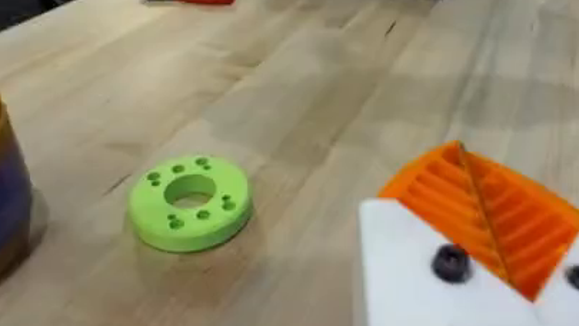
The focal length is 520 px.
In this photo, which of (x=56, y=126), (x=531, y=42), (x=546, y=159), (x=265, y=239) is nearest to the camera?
(x=265, y=239)

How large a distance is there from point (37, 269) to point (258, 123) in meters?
0.22

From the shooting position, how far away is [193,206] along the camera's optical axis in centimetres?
40.6

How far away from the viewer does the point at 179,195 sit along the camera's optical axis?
40.9cm

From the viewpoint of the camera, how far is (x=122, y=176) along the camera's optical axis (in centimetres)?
43.9

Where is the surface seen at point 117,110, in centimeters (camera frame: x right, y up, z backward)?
(-16.4, 5.1, -51.7)

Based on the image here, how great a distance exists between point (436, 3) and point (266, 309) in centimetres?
56.7

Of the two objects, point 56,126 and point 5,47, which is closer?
point 56,126

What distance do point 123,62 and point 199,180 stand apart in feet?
0.83

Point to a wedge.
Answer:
[489, 213]

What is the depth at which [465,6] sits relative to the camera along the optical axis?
2.397 ft

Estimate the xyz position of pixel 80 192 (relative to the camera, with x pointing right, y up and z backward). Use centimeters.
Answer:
(-16.2, -2.2, -42.6)

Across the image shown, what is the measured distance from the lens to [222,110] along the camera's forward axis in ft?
1.69

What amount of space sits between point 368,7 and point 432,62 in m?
0.17

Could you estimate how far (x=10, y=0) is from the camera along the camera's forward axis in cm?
291.1

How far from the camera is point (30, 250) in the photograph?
0.38 m

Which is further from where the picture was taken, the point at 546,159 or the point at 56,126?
the point at 56,126

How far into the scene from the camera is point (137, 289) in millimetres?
351
